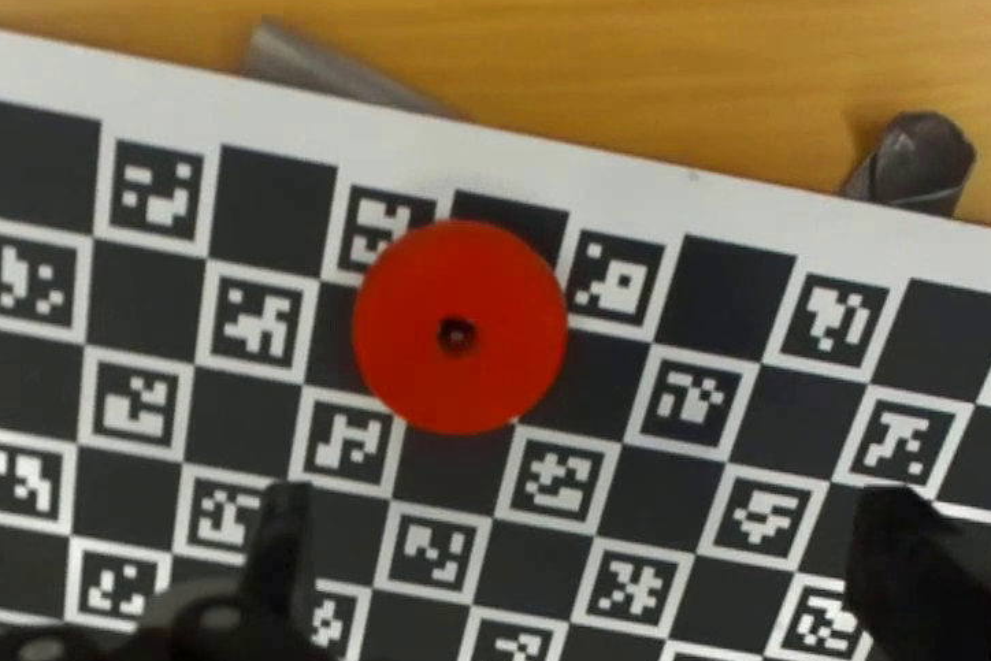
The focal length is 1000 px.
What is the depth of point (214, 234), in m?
0.173
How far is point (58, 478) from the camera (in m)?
0.191
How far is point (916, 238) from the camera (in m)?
0.170
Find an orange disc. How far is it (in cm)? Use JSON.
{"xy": [463, 318], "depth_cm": 16.6}
